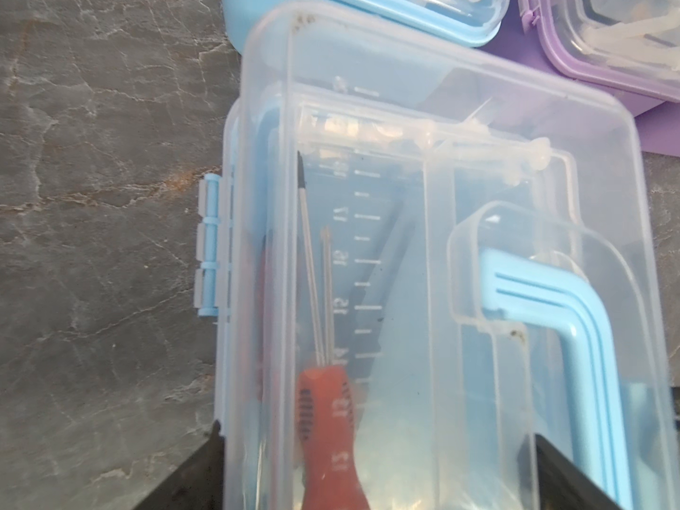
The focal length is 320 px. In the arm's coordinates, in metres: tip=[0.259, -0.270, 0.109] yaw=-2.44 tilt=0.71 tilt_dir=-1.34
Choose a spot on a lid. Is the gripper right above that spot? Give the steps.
Lid: at (649, 44)
Spot straight below the gripper: (304, 393)
Gap right in the image: about 0.195 m
Gap up in the image: about 0.200 m
Image right, in the arm's axes = (cos(yaw), sin(yaw)) = (cos(-2.44), sin(-2.44)) = (-0.764, -0.645)
Image up, in the arm's axes = (-sin(yaw), cos(yaw)) = (0.645, -0.764)
Move = gap right * image right + gap up * image up = 0.195 * (-0.764, -0.645) + 0.200 * (0.645, -0.764) = (-0.020, -0.279) m
Target = tip + move = (0.259, -0.270) + (-0.020, -0.279) = (0.239, -0.549) m
Distance to move = sqrt((-0.020)^2 + (-0.279)^2) = 0.280 m
Lined up (within 0.02 m)? 0.280 >= 0.02, so no
